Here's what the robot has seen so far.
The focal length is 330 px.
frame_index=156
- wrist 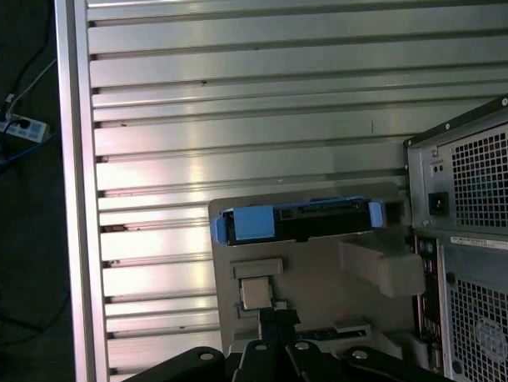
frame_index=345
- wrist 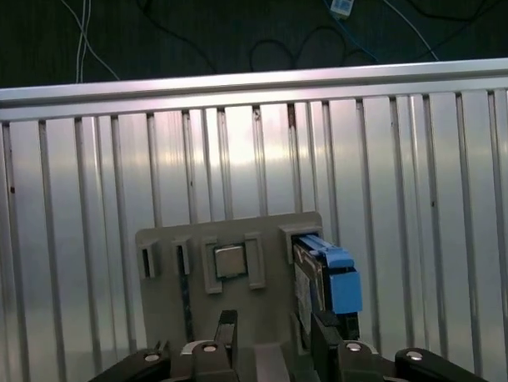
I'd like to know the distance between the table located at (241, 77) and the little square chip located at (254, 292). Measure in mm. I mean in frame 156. 245
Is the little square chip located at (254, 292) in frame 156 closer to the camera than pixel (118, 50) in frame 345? Yes.
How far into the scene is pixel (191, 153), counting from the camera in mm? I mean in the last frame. 376
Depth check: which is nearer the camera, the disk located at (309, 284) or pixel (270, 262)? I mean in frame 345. disk located at (309, 284)
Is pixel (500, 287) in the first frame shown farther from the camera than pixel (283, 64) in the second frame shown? No.
